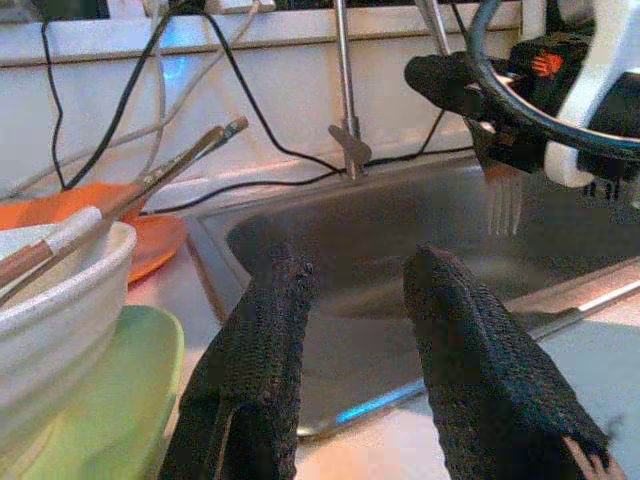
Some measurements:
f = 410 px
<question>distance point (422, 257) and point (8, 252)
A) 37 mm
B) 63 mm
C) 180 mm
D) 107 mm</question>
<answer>C)</answer>
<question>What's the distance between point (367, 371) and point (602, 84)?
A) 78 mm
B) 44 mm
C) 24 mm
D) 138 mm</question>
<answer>D)</answer>
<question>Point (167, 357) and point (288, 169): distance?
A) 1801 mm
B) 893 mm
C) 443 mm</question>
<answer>C)</answer>
